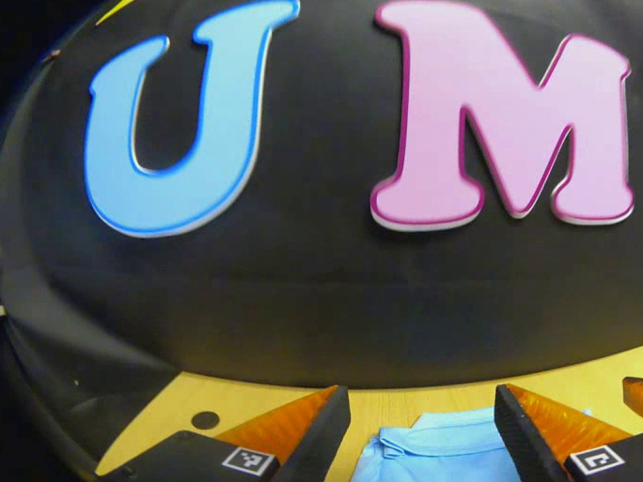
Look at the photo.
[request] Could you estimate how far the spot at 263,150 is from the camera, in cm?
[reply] 28.7 centimetres
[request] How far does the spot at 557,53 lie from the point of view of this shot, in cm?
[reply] 19.4 centimetres
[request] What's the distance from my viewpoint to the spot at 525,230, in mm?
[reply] 259 millimetres
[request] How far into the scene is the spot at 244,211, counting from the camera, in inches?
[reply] 12.1 inches
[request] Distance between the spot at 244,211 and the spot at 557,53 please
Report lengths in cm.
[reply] 39.9 centimetres
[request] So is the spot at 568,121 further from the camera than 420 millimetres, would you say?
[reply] no
